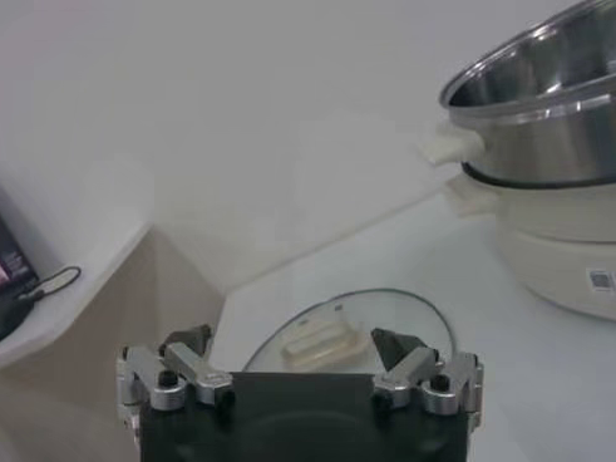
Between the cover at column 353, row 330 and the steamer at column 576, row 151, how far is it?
The real-world distance between the steamer at column 576, row 151 and the cover at column 353, row 330 is approximately 28.4 centimeters.
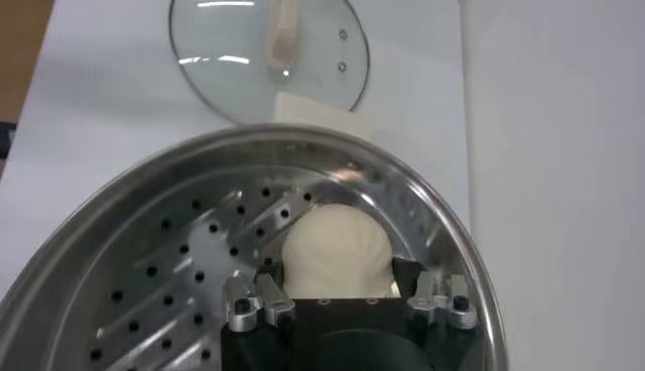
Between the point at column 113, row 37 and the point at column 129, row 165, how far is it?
The real-world distance between the point at column 129, row 165 and the point at column 113, row 37 is approximately 16.2 centimeters.
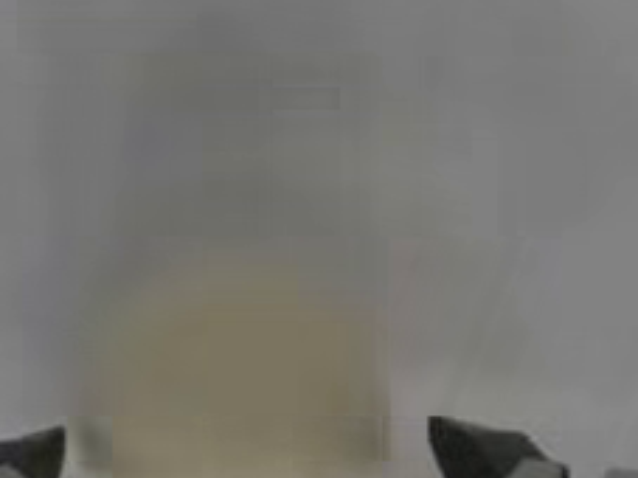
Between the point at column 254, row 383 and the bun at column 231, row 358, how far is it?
The real-world distance between the bun at column 231, row 358 and the point at column 254, row 383 is approximately 0.9 centimeters.
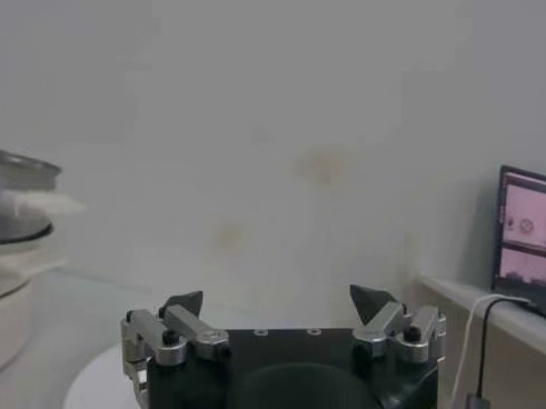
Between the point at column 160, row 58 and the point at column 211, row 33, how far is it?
The real-world distance between the point at column 211, row 33 and the point at column 160, row 58 is approximately 11.0 centimeters.
